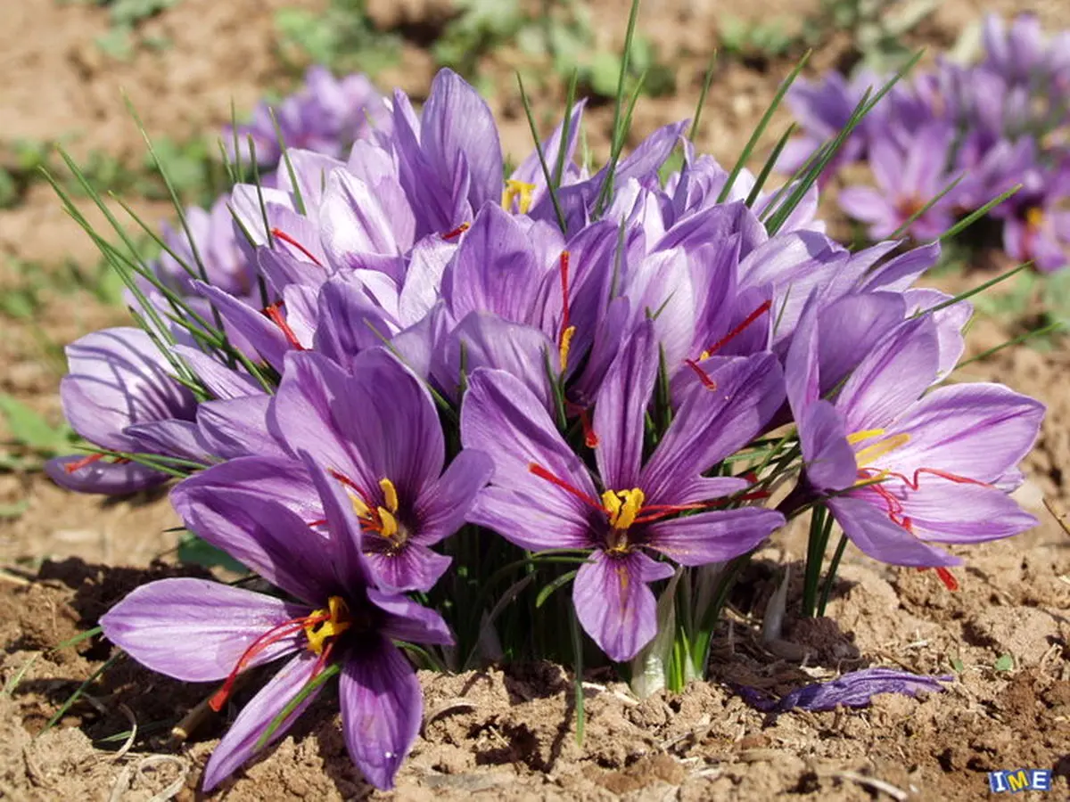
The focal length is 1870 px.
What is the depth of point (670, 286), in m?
0.382
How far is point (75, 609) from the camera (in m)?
0.467
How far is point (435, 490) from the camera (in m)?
0.376
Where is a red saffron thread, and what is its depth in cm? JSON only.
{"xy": [258, 649], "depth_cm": 38.4}
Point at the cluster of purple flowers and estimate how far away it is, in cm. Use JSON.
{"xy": [514, 400], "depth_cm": 37.1}
